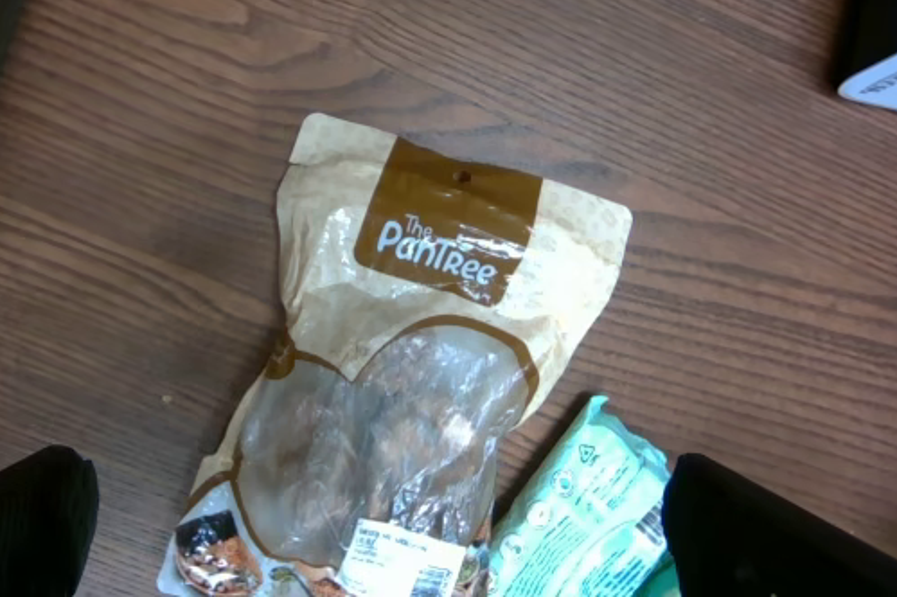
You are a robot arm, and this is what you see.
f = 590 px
<question>Looking from the gripper camera, is the teal packet at pixel (x=579, y=542) or the white label at pixel (x=399, y=563) the one farther from the fingertips?</question>
<answer>the teal packet</answer>
<question>From the gripper, is the tan snack pouch at pixel (x=452, y=256) toward the right or left edge of the image?</question>
<answer>right</answer>
<question>in the picture, is the tan snack pouch at pixel (x=452, y=256) down or up relative to the white label at pixel (x=399, y=563)?</question>
<answer>up</answer>
